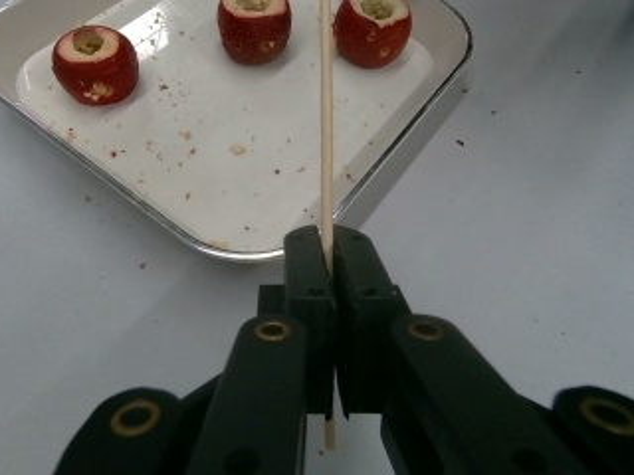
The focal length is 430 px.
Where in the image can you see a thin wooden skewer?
(327, 119)

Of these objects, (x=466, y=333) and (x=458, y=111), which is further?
(x=458, y=111)

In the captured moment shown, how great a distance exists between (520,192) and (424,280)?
5.5 centimetres

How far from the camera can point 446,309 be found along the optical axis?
138 millimetres

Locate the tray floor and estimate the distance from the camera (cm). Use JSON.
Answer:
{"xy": [236, 149], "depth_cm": 15.3}

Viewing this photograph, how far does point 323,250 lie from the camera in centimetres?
8.8

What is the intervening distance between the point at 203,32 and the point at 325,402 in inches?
6.48

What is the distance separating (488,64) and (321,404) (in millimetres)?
179

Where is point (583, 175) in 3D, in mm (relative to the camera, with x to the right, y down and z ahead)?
(101, -24, 173)

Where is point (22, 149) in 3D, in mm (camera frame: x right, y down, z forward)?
(-106, -32, 144)

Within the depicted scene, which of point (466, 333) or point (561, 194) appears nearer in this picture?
point (466, 333)

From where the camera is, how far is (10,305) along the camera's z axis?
4.66 inches

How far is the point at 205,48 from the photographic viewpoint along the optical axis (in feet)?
0.574

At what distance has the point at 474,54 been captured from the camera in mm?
200

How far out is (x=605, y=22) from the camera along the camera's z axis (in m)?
0.223

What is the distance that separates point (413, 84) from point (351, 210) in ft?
0.224

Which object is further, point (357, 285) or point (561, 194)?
point (561, 194)

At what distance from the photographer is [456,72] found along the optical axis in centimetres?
16.3

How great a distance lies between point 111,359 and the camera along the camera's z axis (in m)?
0.116

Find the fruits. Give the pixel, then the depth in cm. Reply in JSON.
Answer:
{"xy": [254, 26], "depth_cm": 15.8}
